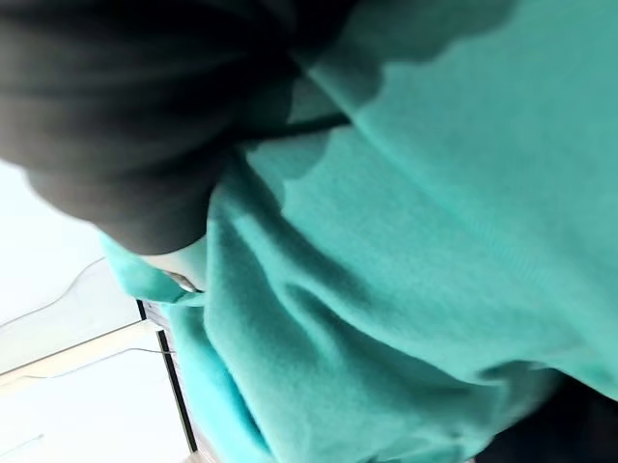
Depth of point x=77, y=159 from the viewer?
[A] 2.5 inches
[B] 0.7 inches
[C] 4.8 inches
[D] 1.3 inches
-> [A]
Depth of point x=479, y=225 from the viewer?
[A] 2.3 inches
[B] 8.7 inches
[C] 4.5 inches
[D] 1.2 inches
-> [A]
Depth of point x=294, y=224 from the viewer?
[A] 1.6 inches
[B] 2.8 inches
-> [B]
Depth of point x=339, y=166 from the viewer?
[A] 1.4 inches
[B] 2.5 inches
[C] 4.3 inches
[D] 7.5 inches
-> [B]
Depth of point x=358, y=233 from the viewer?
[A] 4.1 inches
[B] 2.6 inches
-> [B]
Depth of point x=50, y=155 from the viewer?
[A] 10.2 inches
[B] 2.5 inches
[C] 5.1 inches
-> [B]
